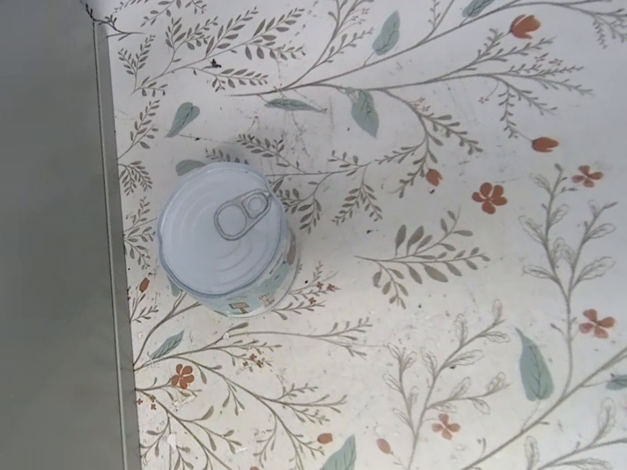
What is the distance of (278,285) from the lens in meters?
0.272

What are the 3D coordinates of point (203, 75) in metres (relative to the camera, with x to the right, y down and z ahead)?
(-0.088, -0.117, 0.359)

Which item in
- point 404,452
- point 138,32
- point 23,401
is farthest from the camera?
point 138,32

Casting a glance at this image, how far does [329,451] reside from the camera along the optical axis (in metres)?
0.269

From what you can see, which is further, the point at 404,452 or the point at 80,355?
the point at 404,452

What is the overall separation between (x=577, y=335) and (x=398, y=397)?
91 millimetres

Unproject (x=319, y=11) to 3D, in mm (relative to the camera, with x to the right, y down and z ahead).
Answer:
(-2, -151, 364)

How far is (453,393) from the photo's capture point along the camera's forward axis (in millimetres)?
276

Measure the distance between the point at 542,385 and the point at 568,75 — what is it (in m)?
0.169

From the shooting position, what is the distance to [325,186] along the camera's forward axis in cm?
32.1

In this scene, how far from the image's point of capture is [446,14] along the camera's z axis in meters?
0.352

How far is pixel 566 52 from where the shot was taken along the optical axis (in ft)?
1.095

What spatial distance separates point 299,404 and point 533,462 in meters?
0.116

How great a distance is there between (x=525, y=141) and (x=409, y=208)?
7.1 cm

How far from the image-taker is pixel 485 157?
12.52 inches

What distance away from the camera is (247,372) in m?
0.285

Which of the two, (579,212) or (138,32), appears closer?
(579,212)

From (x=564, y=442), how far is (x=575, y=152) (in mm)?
147

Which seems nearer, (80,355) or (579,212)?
(80,355)

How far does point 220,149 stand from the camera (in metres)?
0.337

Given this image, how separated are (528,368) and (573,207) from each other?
0.087 meters

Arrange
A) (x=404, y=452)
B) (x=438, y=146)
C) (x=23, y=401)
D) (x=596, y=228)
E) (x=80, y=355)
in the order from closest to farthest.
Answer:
(x=23, y=401) → (x=80, y=355) → (x=404, y=452) → (x=596, y=228) → (x=438, y=146)

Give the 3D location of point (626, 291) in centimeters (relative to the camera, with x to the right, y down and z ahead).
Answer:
(14.9, 3.0, 28.8)
